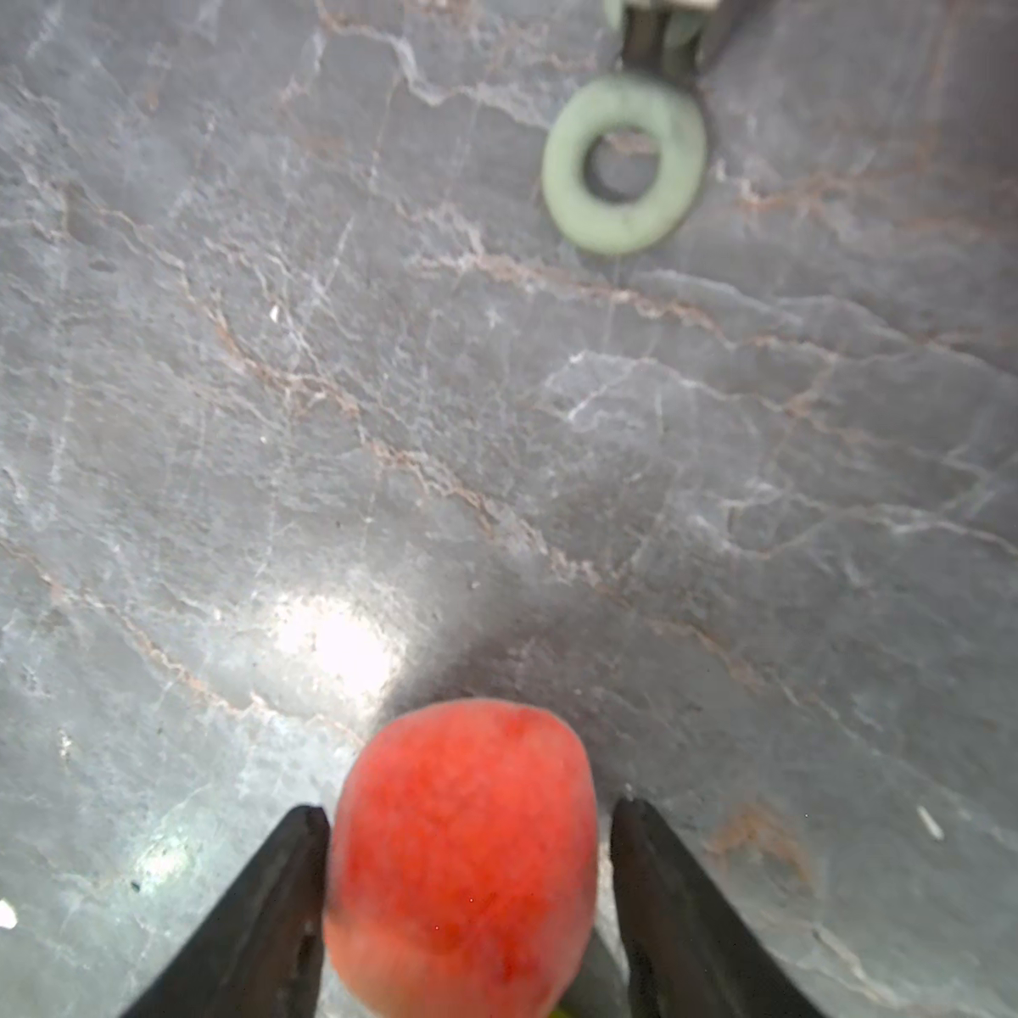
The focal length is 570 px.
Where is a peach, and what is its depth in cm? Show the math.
Pixel: (466, 818)
Endpoints: (329, 858), (596, 858)
Apparent span = 596 - 329 = 267 px
Physical span ≈ 3.8 cm
Distance = focal length * physical span / apparent span = 570 * 3.8 / 267 = 8.1 cm
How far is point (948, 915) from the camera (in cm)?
9.2
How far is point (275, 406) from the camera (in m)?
0.108
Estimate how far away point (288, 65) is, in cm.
10.0
